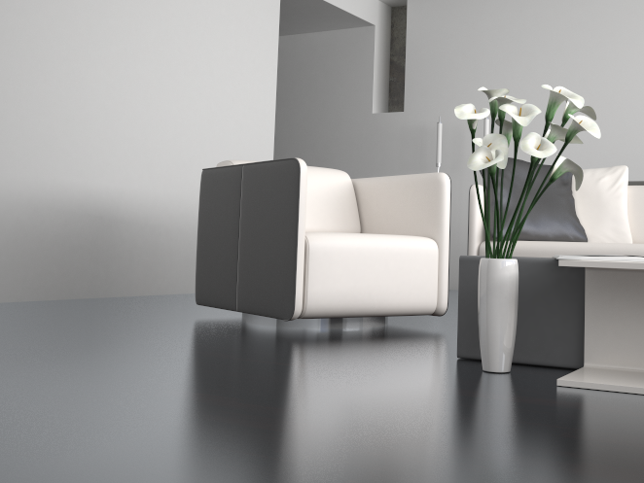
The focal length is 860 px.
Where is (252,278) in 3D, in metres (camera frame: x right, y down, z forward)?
(-0.27, 0.14, 3.47)

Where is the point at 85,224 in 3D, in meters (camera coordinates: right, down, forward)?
(-1.28, -0.10, 4.78)

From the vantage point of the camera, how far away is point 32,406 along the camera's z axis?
176 cm

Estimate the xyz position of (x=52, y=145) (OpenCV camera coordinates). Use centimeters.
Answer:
(-141, -51, 457)

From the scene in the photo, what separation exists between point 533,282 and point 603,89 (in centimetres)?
425

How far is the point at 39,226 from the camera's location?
454cm

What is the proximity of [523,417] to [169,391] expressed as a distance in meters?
0.78

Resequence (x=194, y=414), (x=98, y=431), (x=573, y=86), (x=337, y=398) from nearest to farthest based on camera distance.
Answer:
(x=98, y=431) → (x=194, y=414) → (x=337, y=398) → (x=573, y=86)

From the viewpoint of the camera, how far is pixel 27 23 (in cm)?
441

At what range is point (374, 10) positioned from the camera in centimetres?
734

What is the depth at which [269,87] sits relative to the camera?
6128 millimetres

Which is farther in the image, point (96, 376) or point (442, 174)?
point (442, 174)

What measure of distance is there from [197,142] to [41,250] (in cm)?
134

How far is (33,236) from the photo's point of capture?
4510 mm

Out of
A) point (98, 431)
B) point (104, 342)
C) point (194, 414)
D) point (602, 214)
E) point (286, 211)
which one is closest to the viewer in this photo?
point (98, 431)

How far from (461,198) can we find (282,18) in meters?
2.20

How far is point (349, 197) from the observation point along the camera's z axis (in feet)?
13.3

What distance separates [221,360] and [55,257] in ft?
7.96

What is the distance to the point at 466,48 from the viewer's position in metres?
6.89

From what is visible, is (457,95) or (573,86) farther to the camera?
(457,95)

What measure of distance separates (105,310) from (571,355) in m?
2.36

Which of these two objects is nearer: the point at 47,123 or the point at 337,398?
the point at 337,398

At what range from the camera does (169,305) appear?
14.7 feet
